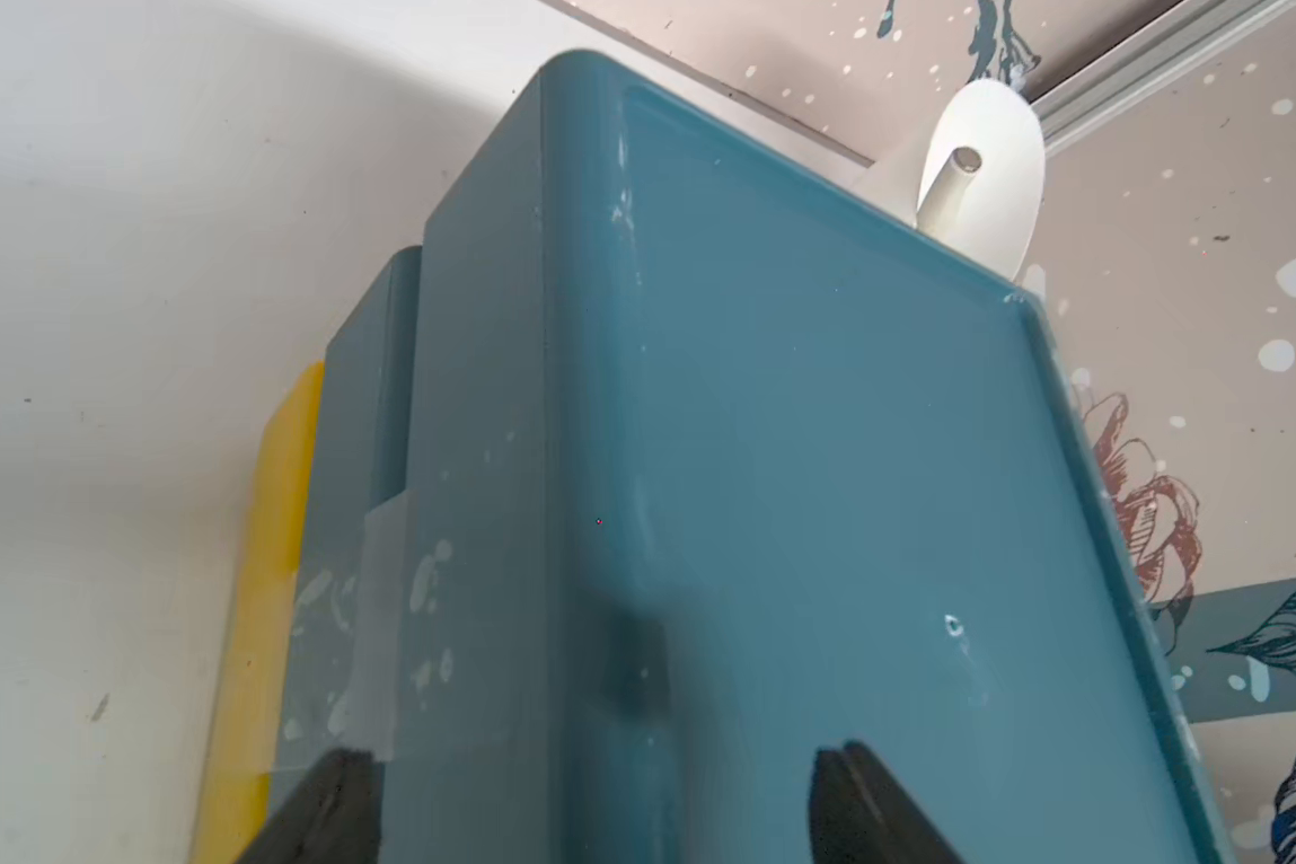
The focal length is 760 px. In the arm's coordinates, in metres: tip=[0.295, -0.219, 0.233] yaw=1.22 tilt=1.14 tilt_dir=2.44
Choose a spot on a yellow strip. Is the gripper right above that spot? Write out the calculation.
Yellow strip: at (223, 812)
Going straight down, the gripper lands at: (579, 775)
Gap right in the image: about 0.000 m
Gap up in the image: about 0.001 m
Image right, in the arm's axes = (cos(yaw), sin(yaw)) = (cos(1.22), sin(1.22)) = (0.344, 0.939)
Image up, in the arm's axes = (-sin(yaw), cos(yaw)) = (-0.939, 0.344)
Move = gap right * image right + gap up * image up = 0.000 * (0.344, 0.939) + 0.001 * (-0.939, 0.344) = (-0.001, 0.000) m
Target = tip + move = (0.295, -0.219) + (-0.001, 0.000) = (0.294, -0.219) m
Distance to move = sqrt((-0.001)^2 + 0.000^2) = 0.001 m
Lined up (within 0.02 m)? 0.001 < 0.02, so yes
